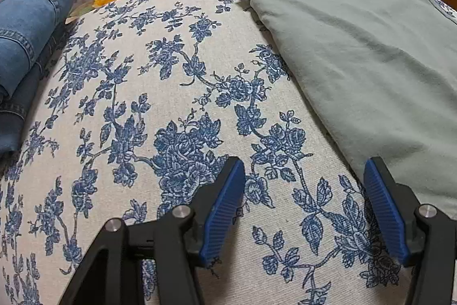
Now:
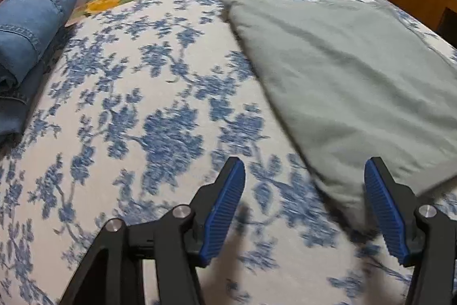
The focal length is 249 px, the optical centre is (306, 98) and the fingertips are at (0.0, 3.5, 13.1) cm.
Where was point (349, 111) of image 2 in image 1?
[401, 114]
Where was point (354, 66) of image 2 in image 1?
[402, 62]
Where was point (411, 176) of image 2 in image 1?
out of view
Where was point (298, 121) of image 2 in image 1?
[343, 129]
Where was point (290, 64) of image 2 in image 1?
[330, 61]
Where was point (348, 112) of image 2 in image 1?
[399, 115]
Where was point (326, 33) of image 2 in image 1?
[362, 22]
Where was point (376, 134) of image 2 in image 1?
[431, 140]
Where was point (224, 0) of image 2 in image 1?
out of view
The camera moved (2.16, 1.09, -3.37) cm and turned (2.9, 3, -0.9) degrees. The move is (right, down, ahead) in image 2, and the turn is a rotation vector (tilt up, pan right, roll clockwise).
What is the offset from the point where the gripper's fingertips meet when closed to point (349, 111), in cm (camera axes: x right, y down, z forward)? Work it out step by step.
Same point in image 1: (401, 114)
Lens distortion: too large to triangulate
Depth by eye ≈ 18.1 cm
Right of the camera = (x - centre x) × depth / focal length = (349 - 306) × 18.1 / 249 = 3.1 cm
Down from the camera = (y - centre y) × depth / focal length = (111 - 98) × 18.1 / 249 = 0.9 cm
Offset = (right, down, depth) - fingertips = (3.1, 0.9, 18.1) - (0.0, 3.5, 13.1) = (3.1, -2.6, 5.0) cm
Would the fingertips close on that exact spot? no
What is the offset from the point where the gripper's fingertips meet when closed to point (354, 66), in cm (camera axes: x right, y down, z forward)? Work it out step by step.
Same point in image 1: (402, 62)
Lens distortion: too large to triangulate
Depth by eye ≈ 22.2 cm
Right of the camera = (x - centre x) × depth / focal length = (354 - 306) × 22.2 / 249 = 4.3 cm
Down from the camera = (y - centre y) × depth / focal length = (66 - 98) × 22.2 / 249 = -2.9 cm
Offset = (right, down, depth) - fingertips = (4.3, -2.9, 22.2) - (0.0, 3.5, 13.1) = (4.3, -6.4, 9.1) cm
Would the fingertips close on that exact spot? no
